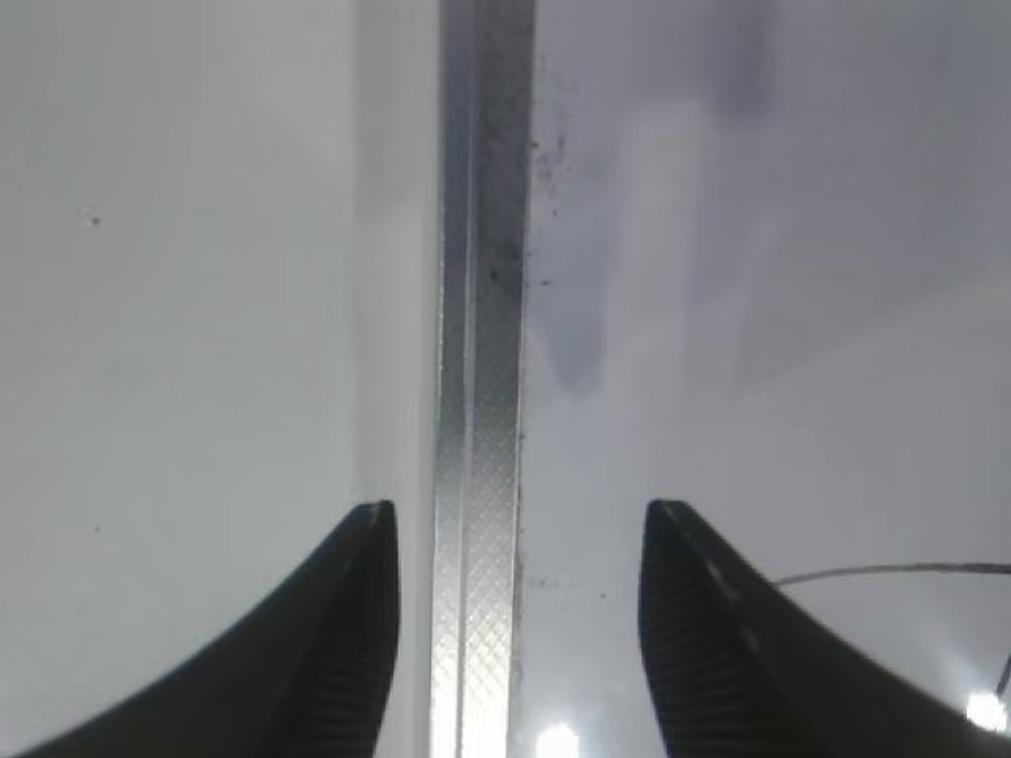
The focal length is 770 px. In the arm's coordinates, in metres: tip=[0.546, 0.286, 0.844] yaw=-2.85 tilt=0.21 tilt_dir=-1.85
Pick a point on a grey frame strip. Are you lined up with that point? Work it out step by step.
Grey frame strip: pixel (485, 32)
Spot straight below the gripper: (497, 474)
Error right in the image ≈ -0.003 m
Error up in the image ≈ 0.084 m
Image right, in the arm's axes = (cos(yaw), sin(yaw)) = (cos(-2.85), sin(-2.85)) = (-0.958, -0.287)
Image up, in the arm's axes = (-sin(yaw), cos(yaw)) = (0.287, -0.958)
Move = error right * image right + error up * image up = -0.003 * (-0.958, -0.287) + 0.084 * (0.287, -0.958) = (0.027, -0.080) m
Goal = tip + move = (0.546, 0.286) + (0.027, -0.080) = (0.573, 0.206) m
Length of the move = sqrt(0.027^2 + (-0.080)^2) = 0.084 m
Lined up (within 0.02 m)? 0.084 >= 0.02, so no
